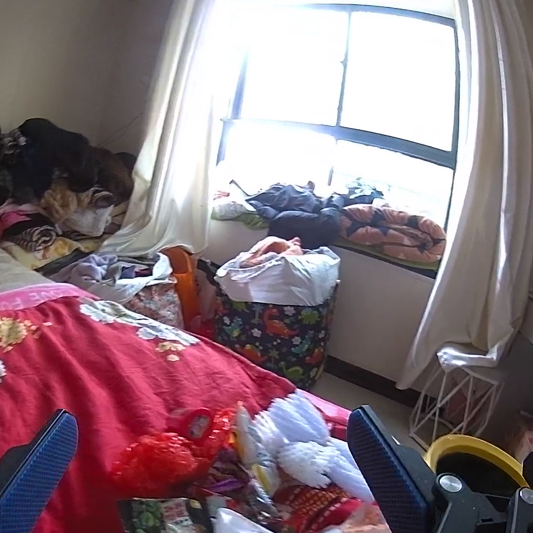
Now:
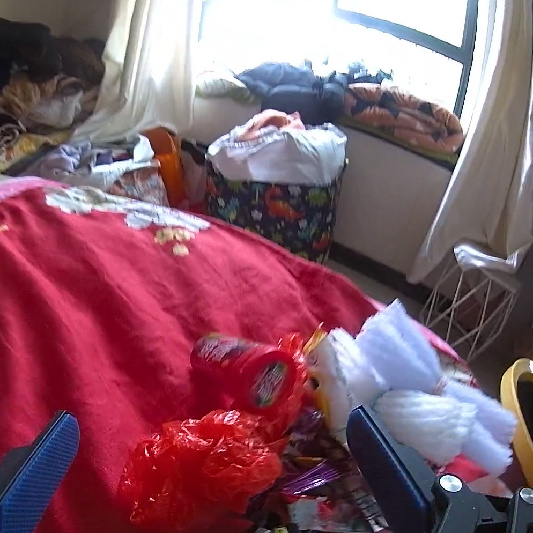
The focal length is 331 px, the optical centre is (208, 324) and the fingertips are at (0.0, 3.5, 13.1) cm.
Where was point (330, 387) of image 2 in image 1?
[243, 438]
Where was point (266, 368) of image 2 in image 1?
[196, 417]
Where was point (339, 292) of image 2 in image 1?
[280, 390]
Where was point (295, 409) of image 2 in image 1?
[216, 445]
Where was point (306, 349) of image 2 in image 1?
[231, 415]
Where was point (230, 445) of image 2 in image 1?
[168, 445]
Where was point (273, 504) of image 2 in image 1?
[196, 494]
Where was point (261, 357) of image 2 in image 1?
[194, 413]
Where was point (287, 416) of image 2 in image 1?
[210, 447]
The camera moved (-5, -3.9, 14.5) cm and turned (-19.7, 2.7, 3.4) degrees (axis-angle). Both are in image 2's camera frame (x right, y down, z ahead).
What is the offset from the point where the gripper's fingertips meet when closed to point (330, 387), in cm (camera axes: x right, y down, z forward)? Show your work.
Match in image 1: (243, 438)
Lens distortion: small
Without the rotation = (243, 438) rotated by (19.7, -2.7, -3.4) degrees = (229, 318)
Parallax in x = 229 - 330 = -101 px
Pixels from centre = 229 - 208 = 21 px
Depth = (focal length × move right - pixels from centre × move ahead) / parallax = (331 × (-5) - 21 × 14.5) / (-101) = (-1655 - 304.5) / (-101) = -1959.5 / (-101) = 19.4 cm
Right of the camera ≈ 7.6 cm
Down from the camera ≈ 4.0 cm
From the fingertips = (right, down, depth) - fingertips = (7.6, 4.0, 19.4) - (0.0, 3.5, 13.1) = (7.6, 0.5, 6.3) cm
Would the fingertips close on that exact spot? no
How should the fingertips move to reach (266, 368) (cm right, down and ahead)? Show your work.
Match in image 1: (196, 417)
Lens distortion: small
Without the rotation = (196, 417) rotated by (19.7, -2.7, -3.4) degrees = (183, 302)
Parallax in x = 183 - 266 = -83 px
Pixels from centre = 183 - 208 = -25 px
Depth = (focal length × move right - pixels from centre × move ahead) / parallax = (331 × (-5) - (-25) × 14.5) / (-83) = (-1655 - (-362.5)) / (-83) = -1292.5 / (-83) = 15.6 cm
Right of the camera = (x - centre x) × depth / focal length = (266 - 208) × 15.6 / 331 = 2.7 cm
Down from the camera = (y - centre y) × depth / focal length = (368 - 324) × 15.6 / 331 = 2.1 cm
From the fingertips = (right, down, depth) - fingertips = (2.7, 2.1, 15.6) - (0.0, 3.5, 13.1) = (2.7, -1.4, 2.5) cm
Would the fingertips close on that exact spot? no
